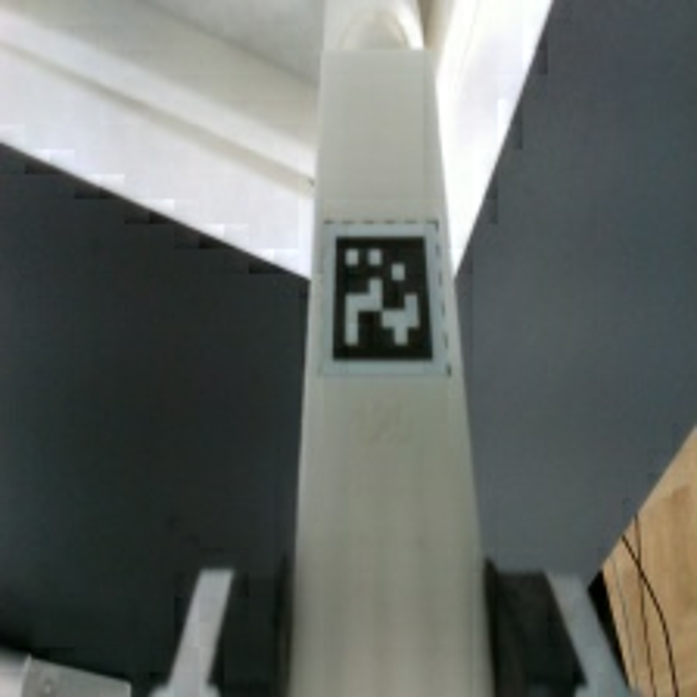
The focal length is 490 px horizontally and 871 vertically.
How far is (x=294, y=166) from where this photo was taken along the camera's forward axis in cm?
16.5

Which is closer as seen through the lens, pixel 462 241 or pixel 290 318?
pixel 462 241

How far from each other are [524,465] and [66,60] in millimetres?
239

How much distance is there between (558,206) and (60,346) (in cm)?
23.1

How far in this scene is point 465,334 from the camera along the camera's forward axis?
0.239m

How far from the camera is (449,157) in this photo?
0.550ft

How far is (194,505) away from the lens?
0.284m

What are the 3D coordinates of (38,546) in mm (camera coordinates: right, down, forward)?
(-189, 69, 296)

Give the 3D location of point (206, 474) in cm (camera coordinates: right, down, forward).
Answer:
(-8.1, 4.1, 27.3)

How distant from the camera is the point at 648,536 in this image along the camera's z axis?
161.2 centimetres

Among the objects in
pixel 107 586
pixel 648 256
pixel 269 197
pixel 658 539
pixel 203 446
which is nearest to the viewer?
pixel 269 197

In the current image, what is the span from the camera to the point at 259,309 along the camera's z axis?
228 millimetres

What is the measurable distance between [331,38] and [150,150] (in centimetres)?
6.4

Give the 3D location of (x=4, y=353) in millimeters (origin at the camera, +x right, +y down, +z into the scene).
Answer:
(-168, 3, 236)

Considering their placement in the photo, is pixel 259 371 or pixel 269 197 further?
pixel 259 371

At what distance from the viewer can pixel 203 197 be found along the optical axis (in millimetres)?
169

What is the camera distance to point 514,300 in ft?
0.754

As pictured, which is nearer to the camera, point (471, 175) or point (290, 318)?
point (471, 175)

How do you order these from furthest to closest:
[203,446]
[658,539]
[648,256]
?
[658,539] > [203,446] > [648,256]

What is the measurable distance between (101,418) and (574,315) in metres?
0.238

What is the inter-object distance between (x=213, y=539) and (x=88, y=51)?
189mm

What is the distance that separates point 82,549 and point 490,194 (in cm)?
26.2

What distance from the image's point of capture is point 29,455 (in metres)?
0.265
